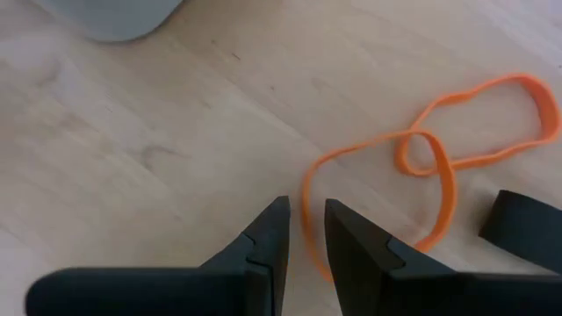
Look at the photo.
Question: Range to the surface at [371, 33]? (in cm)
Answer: 12 cm

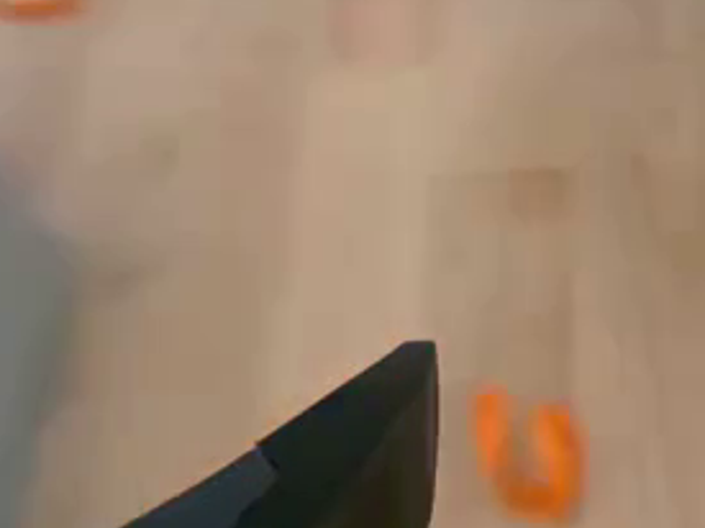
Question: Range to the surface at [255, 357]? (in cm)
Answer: 27 cm

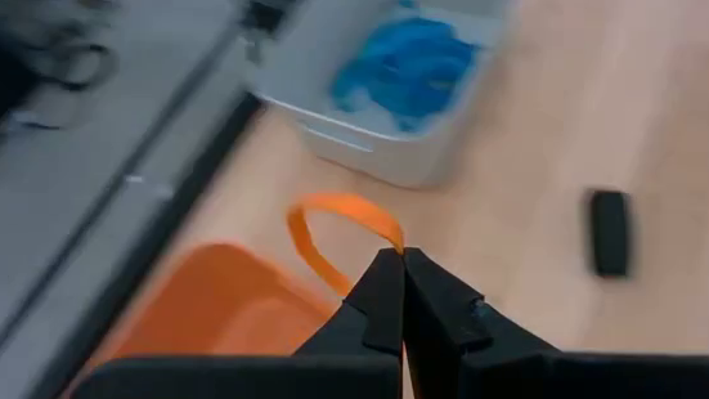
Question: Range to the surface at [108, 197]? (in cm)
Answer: 156 cm

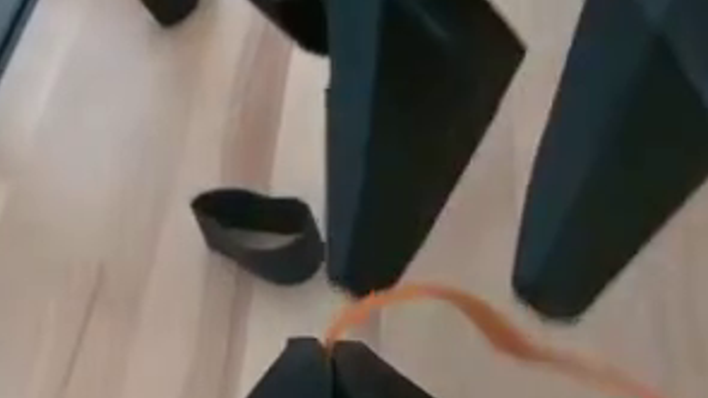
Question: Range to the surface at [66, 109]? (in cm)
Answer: 39 cm

